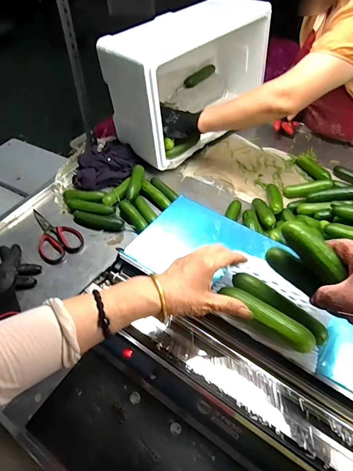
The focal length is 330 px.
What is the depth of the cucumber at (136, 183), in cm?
82.7
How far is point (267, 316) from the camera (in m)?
0.403
